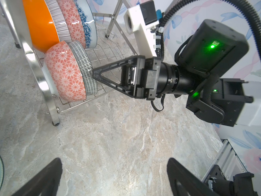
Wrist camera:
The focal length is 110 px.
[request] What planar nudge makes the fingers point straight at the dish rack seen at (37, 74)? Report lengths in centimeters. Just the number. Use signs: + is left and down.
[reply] [+10.8, -4.9]
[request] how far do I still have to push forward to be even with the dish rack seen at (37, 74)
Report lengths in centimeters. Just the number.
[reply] 9.2
